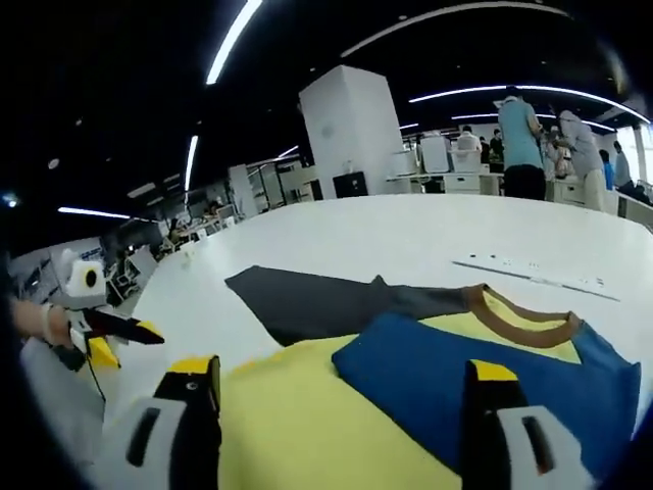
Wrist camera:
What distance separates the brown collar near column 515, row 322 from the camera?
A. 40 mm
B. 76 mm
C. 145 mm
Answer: C. 145 mm
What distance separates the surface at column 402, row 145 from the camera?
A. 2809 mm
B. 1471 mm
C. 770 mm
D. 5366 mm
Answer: A. 2809 mm
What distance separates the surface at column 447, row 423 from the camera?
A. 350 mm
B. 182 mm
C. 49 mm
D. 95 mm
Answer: D. 95 mm
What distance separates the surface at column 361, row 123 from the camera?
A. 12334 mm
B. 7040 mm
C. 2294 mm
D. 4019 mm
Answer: C. 2294 mm
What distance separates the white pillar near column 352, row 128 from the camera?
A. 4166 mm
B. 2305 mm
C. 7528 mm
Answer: B. 2305 mm
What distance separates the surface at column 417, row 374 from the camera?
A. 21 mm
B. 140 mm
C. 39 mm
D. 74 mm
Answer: B. 140 mm
